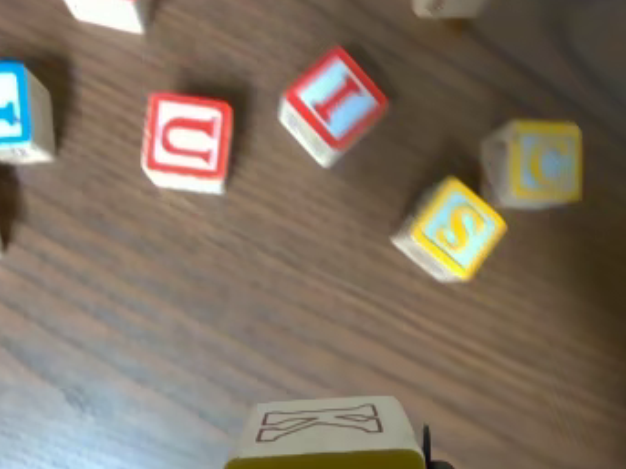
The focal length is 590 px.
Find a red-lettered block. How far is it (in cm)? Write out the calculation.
Position in the image: (188, 119)
Endpoints: (145, 138), (229, 147)
Size in the image = √((229 − 145)² + (147 − 138)²) = 84 px
Physical size ≈ 3.1 cm
Depth = focal length × physical size ÷ size in the image = 590 × 3.1 ÷ 84 = 21.8 cm
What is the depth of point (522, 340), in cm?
27.1
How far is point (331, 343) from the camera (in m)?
0.261
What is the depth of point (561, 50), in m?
0.269
